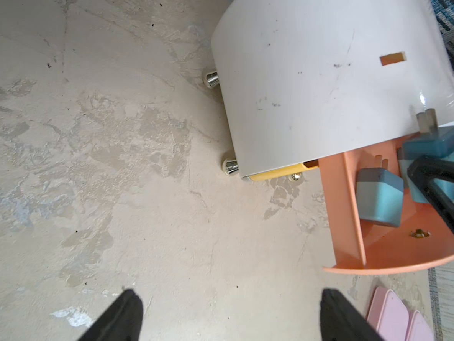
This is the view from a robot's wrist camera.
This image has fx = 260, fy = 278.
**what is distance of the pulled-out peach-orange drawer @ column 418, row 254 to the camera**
It's roughly 21.1 cm from the lens.

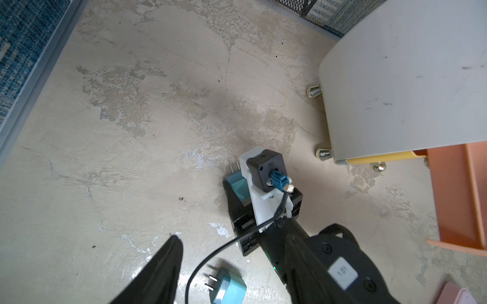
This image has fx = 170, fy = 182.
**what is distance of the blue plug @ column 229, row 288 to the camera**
It's roughly 25.4 cm from the lens.

